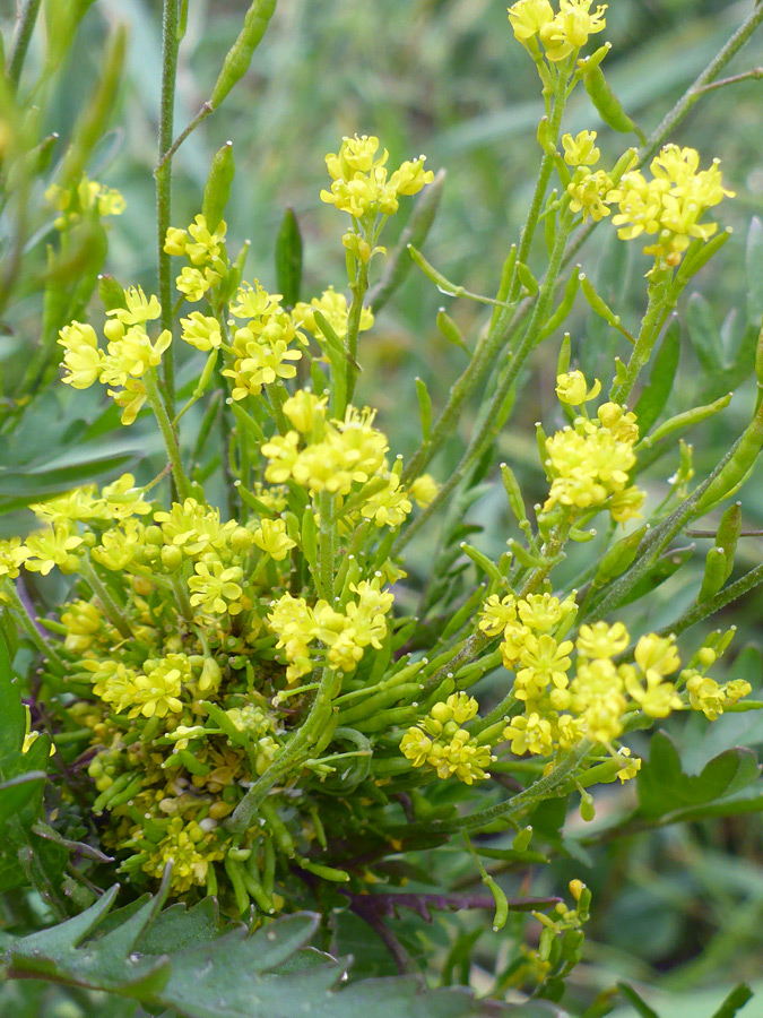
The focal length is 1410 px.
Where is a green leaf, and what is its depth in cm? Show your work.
Location: (659, 379)
Opposite edges: (641, 434), (677, 319)
Size in the image = sqrt((677 - 641)**2 + (434 - 319)**2) = 121 px
Real size ~ 1.6 cm
Distance from the camera = focal length * real size / size in the image = 1410 * 1.6 / 121 = 18.6 cm
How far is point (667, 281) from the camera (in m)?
0.147
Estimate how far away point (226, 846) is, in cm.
15.4
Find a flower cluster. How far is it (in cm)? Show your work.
Location: (590, 675)
Opposite edges: (482, 630), (746, 693)
Size in the image = sqrt((746 - 482)**2 + (693 - 630)**2) = 271 px
Real size ~ 2.6 cm
Distance from the camera = focal length * real size / size in the image = 1410 * 2.6 / 271 = 13.5 cm
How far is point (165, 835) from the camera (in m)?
0.152
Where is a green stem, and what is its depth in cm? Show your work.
Location: (501, 324)
Opposite edges: (409, 480), (562, 83)
Size in the image = sqrt((562 - 409)**2 + (480 - 83)**2) = 425 px
Real size ~ 5.1 cm
Distance from the camera = focal length * real size / size in the image = 1410 * 5.1 / 425 = 16.9 cm
